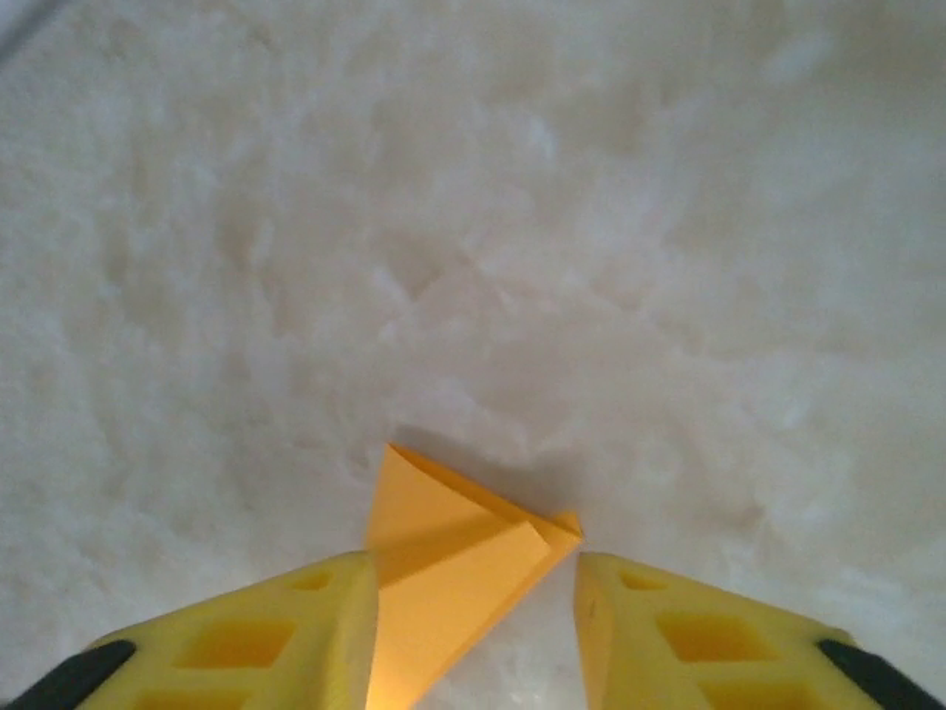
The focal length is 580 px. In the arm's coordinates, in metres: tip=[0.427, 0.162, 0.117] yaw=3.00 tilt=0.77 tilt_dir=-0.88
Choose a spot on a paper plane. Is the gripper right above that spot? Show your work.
Paper plane: pixel (461, 553)
Where the gripper would land: (674, 484)
Offset right in the image ≈ -0.067 m
Offset up in the image ≈ -0.027 m
Image right, in the arm's axes = (cos(yaw), sin(yaw)) = (cos(3.00), sin(3.00)) = (-0.990, 0.141)
Image up, in the arm's axes = (-sin(yaw), cos(yaw)) = (-0.141, -0.990)
Move = offset right × image right + offset up × image up = -0.067 × (-0.990, 0.141) + (-0.027) × (-0.141, -0.990) = (0.070, 0.017) m
Goal = tip + move = (0.427, 0.162) + (0.070, 0.017) = (0.497, 0.179) m
Length of the move = √(0.070² + 0.017²) = 0.072 m
Lined up (within 0.02 m)? 0.072 ≥ 0.02, so no
